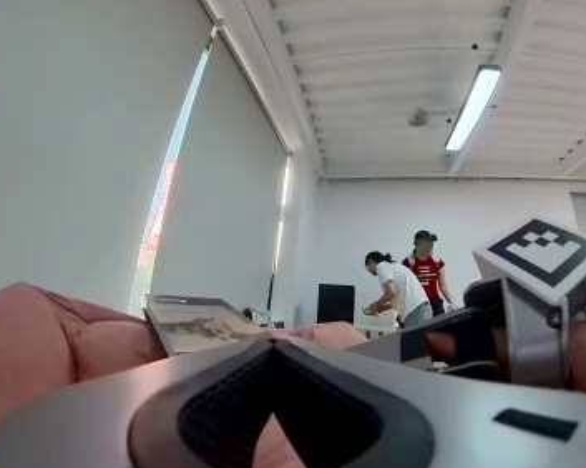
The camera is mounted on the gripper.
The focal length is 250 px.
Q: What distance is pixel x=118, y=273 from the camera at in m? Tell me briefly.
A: Pixel x=118, y=273 sits about 0.81 m away.
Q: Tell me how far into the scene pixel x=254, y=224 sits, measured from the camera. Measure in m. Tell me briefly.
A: Maybe 2.06 m.
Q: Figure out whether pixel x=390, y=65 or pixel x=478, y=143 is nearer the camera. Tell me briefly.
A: That's pixel x=390, y=65.
